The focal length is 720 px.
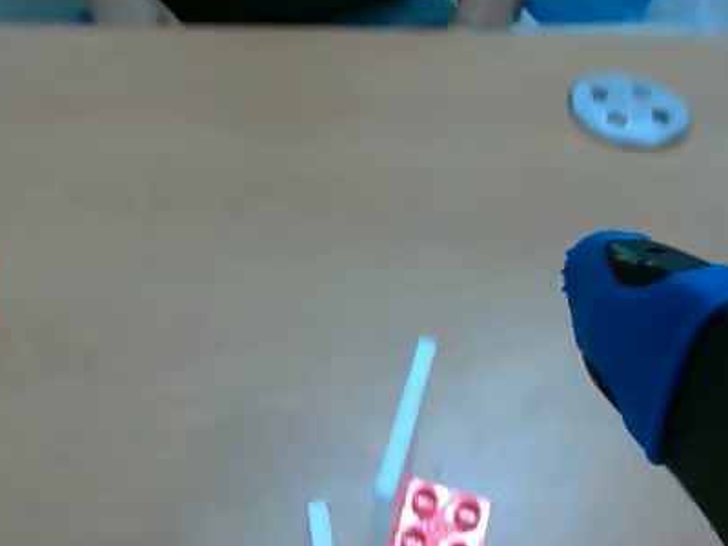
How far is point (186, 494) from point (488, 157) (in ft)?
0.882

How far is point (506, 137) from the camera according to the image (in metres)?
0.460

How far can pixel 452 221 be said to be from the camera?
0.406m

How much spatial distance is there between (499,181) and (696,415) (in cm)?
35.0

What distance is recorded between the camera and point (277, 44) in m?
0.517

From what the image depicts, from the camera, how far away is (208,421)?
314 millimetres

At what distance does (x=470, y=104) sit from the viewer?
1.580ft

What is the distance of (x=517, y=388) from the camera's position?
335 mm

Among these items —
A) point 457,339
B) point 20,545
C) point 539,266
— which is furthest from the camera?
point 539,266

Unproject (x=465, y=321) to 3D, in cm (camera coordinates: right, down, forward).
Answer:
(5.0, 2.4, 35.9)

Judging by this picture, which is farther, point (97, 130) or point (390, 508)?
point (97, 130)

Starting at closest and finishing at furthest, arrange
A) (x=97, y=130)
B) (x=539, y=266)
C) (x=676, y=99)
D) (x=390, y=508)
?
1. (x=390, y=508)
2. (x=539, y=266)
3. (x=97, y=130)
4. (x=676, y=99)

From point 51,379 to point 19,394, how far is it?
0.58 inches

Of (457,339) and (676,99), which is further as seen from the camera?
(676,99)

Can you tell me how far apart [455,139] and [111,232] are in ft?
0.717

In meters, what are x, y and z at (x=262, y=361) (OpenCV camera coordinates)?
(-0.048, 0.041, 0.336)

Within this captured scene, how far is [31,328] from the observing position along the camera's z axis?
339 mm

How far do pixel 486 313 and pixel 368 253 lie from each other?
71mm

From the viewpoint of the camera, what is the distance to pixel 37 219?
1.269 feet

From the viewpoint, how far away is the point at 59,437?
303mm

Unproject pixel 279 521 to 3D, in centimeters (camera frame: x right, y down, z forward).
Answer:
(-3.4, 9.9, 28.7)

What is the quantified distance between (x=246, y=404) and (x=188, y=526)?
58 mm
